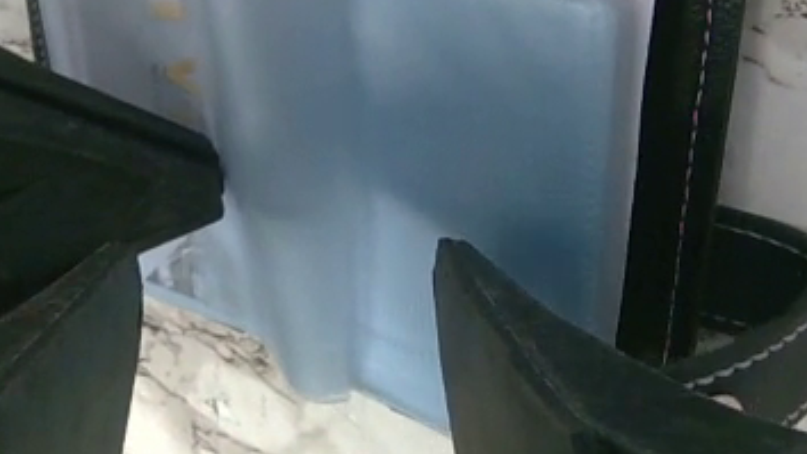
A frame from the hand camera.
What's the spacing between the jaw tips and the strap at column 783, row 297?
My estimate: 0.076 meters.
